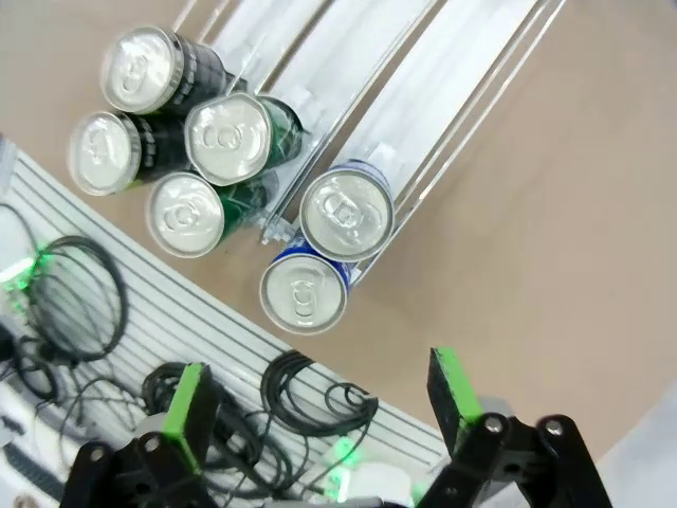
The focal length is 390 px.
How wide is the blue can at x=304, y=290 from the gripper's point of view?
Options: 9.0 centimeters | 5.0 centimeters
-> 5.0 centimeters
